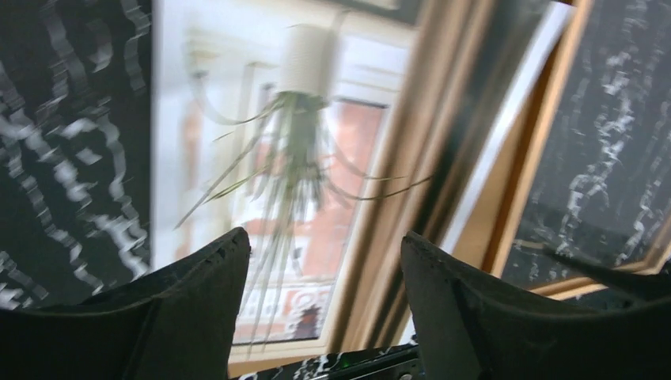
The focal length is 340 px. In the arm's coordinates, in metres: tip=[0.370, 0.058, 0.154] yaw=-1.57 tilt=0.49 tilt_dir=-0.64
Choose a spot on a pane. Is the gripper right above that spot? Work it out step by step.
Pane: at (297, 298)
Going straight down, the gripper lands at: (273, 137)
Error right in the picture ~ 0.012 m
Error up in the picture ~ -0.171 m
Picture right, in the arm's axes = (cos(yaw), sin(yaw)) = (cos(-1.57), sin(-1.57)) = (0.001, -1.000)
Picture up, in the arm's axes = (-sin(yaw), cos(yaw)) = (1.000, 0.001)
Move = error right * picture right + error up * picture up = 0.012 * (0.001, -1.000) + (-0.171) * (1.000, 0.001) = (-0.171, -0.012) m
Goal = tip + move = (0.370, 0.058) + (-0.171, -0.012) = (0.199, 0.046) m
Distance to move = sqrt((-0.171)**2 + (-0.012)**2) = 0.171 m
Lined up (within 0.02 m)? 0.171 >= 0.02, so no
